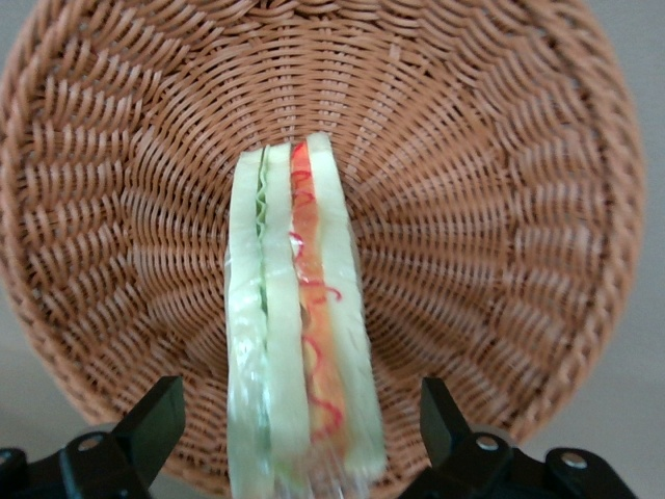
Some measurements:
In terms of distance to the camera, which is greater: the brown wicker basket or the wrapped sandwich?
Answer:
The brown wicker basket.
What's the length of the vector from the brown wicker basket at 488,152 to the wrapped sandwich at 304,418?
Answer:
6.3 in.
